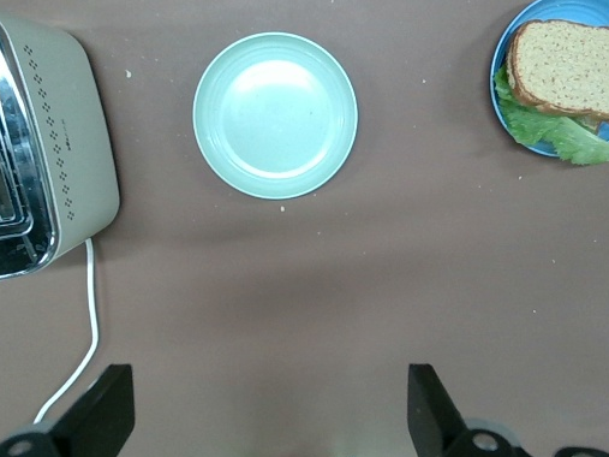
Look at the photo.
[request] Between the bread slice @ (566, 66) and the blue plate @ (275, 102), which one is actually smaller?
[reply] The bread slice.
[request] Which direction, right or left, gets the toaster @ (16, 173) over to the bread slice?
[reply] Right.
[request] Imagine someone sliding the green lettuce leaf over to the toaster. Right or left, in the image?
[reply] Left.
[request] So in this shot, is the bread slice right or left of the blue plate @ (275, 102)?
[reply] Right.
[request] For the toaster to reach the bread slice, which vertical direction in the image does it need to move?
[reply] Up.
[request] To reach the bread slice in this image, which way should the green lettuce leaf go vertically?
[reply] Up.
